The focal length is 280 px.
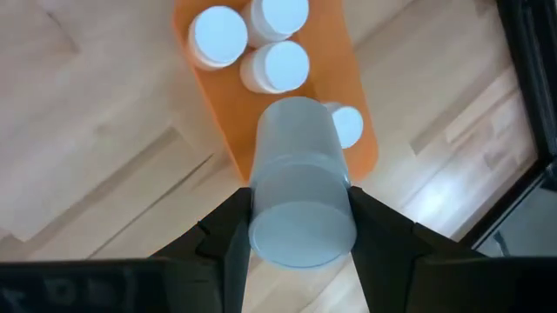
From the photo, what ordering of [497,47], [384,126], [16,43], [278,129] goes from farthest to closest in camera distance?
1. [497,47]
2. [384,126]
3. [16,43]
4. [278,129]

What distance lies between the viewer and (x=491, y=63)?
381 millimetres

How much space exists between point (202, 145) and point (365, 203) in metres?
0.205

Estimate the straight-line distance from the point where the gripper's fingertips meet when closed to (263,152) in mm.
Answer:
25

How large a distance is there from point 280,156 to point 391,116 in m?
0.281

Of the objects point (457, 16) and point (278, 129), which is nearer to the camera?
point (278, 129)

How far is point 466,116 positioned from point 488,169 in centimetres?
10.6

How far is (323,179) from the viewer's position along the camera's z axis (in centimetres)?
9.2

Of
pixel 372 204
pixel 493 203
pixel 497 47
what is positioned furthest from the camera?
pixel 493 203

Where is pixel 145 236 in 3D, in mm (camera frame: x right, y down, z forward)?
(-124, 79, 269)

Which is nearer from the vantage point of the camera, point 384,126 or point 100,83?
point 100,83

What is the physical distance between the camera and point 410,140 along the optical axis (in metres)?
0.359

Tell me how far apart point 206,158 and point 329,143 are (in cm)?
18.3

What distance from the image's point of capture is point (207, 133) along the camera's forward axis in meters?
0.268

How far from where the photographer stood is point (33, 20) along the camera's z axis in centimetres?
20.5

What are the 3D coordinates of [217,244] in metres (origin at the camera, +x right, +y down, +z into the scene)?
(-0.013, 0.020, 0.064)

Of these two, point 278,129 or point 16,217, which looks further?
point 16,217

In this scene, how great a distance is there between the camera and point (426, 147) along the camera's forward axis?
1.218 ft

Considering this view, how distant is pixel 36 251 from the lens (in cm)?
23.8

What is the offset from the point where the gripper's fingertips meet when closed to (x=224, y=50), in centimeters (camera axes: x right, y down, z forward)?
(-4.5, -8.8, 8.0)

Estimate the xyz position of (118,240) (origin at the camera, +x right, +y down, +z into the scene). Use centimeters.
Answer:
(-14.5, 8.0, 26.1)

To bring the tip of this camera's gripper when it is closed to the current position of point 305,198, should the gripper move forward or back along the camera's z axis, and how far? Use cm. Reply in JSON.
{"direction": "back", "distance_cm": 2.5}

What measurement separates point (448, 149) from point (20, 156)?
0.469 metres

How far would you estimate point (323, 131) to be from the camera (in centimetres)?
11.8

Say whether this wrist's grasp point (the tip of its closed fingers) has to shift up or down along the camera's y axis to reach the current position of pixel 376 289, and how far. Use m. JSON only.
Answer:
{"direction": "down", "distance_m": 0.020}

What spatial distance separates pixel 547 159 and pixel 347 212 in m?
0.552

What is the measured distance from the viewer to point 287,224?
0.087 meters
